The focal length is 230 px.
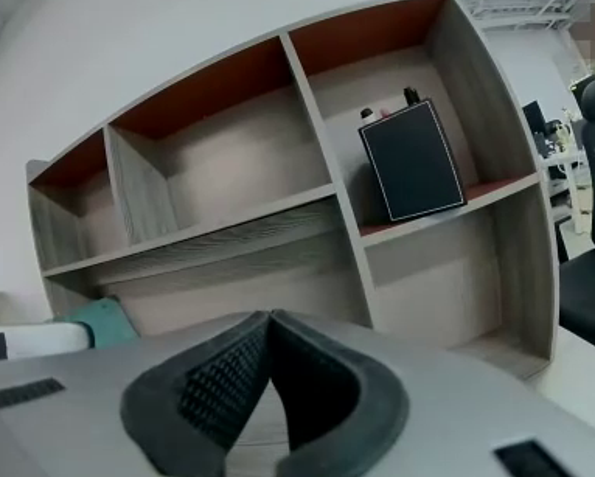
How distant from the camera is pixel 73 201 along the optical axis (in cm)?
43.8

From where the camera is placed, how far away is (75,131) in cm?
42.4

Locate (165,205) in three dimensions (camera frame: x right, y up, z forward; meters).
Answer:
(-0.247, 0.056, 0.396)

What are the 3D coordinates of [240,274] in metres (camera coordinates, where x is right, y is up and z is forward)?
(-0.103, -0.066, 0.420)

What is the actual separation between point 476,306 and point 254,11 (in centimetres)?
71.5

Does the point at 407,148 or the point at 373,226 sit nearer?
the point at 407,148

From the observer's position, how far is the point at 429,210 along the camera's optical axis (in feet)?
0.781

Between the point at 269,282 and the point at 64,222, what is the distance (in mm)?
516

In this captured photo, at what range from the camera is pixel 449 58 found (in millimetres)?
274

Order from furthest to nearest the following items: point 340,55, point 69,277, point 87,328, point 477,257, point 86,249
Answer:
1. point 86,249
2. point 69,277
3. point 477,257
4. point 340,55
5. point 87,328

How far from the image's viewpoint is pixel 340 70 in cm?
34.4

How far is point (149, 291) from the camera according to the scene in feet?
1.495

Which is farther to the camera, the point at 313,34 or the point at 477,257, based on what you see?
the point at 477,257

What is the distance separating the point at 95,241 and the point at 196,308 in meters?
0.315

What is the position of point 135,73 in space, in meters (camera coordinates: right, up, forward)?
(-0.373, 0.373, 0.382)

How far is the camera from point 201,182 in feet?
1.327

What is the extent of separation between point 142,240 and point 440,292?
50.1cm

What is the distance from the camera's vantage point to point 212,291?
43.4 cm

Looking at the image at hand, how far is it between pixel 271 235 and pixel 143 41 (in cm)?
56.4

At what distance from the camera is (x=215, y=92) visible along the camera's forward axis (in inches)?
12.24

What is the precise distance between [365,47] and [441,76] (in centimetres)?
14.7

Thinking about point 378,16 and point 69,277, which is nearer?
point 378,16

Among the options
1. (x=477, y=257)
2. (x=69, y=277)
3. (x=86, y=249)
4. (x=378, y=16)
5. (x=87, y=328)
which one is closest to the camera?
(x=87, y=328)
